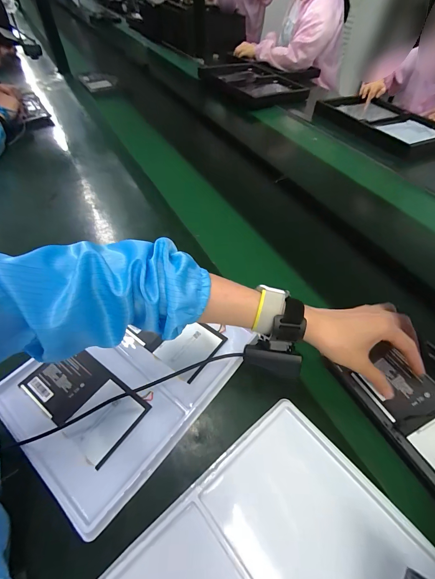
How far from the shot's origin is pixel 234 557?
0.278m

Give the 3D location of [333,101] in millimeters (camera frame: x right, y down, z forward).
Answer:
(464, -746, 1103)

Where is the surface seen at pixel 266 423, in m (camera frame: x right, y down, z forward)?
(0.064, 0.174, 0.338)

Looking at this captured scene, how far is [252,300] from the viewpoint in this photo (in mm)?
292

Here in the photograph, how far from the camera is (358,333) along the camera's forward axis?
0.956 ft

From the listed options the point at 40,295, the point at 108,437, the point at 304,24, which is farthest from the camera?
the point at 304,24

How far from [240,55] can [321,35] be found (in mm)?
406

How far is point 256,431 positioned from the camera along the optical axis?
333 millimetres

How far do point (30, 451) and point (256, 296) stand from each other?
0.338 meters

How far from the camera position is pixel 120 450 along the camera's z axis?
33.2cm

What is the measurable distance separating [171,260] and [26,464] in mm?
314

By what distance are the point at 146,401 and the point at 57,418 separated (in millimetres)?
118

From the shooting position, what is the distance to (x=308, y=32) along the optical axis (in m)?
1.380

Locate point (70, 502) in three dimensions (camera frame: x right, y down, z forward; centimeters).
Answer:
(-16.6, 24.3, 29.8)

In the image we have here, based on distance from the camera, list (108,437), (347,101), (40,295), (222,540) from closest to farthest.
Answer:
1. (40,295)
2. (222,540)
3. (108,437)
4. (347,101)

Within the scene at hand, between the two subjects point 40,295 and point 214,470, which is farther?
point 214,470

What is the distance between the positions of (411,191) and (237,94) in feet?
2.600

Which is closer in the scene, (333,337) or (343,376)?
(333,337)

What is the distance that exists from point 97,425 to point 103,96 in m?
1.343

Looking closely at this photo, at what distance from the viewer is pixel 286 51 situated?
56.90 inches

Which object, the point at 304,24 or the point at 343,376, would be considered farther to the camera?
the point at 304,24

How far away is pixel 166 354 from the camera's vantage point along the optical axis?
16.13 inches

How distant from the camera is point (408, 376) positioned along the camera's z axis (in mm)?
343
